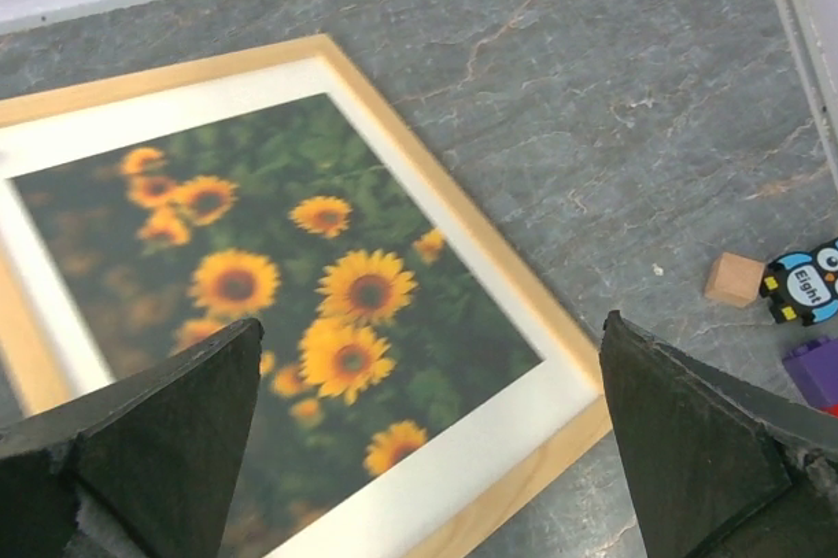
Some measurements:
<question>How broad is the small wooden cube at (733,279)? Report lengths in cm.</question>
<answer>Approximately 3.5 cm.</answer>
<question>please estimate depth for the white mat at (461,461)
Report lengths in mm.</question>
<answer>Somewhere near 410 mm.</answer>
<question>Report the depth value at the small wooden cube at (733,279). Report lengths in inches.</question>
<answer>It's 17.1 in away.</answer>
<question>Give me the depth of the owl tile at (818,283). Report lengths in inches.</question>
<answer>It's roughly 17.1 in from the lens.</answer>
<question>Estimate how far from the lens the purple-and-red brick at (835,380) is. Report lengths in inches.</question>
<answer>Around 15.8 in.</answer>
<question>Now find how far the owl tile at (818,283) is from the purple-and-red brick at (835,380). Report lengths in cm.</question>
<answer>Straight line: 7.3 cm.</answer>
